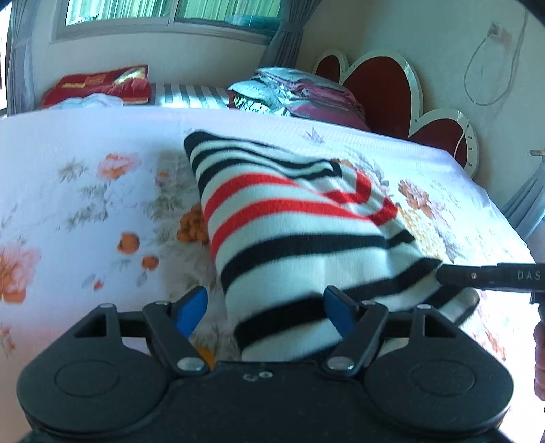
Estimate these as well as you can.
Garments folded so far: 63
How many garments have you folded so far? I have folded 63 garments so far.
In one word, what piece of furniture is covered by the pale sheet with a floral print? Bed
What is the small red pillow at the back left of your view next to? It is next to a striped item at the back, below the window.
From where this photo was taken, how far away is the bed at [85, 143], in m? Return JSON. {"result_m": 0.276}
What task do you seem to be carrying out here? I seem to be handling or folding a piece of clothing on a bed.
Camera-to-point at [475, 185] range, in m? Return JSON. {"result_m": 0.653}
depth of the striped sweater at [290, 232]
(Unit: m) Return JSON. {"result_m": 0.167}
